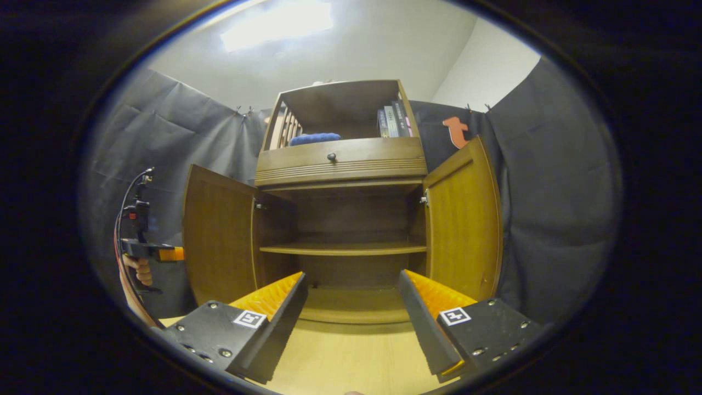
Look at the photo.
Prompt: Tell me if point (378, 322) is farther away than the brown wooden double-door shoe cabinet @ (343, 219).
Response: No.

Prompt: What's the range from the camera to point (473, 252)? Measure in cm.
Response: 24.1

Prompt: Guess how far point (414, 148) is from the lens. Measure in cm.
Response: 49.8

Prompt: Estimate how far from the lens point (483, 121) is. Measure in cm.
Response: 92.0

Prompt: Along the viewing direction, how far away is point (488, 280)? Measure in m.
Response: 0.181

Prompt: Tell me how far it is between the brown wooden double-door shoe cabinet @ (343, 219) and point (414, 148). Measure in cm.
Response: 52.5

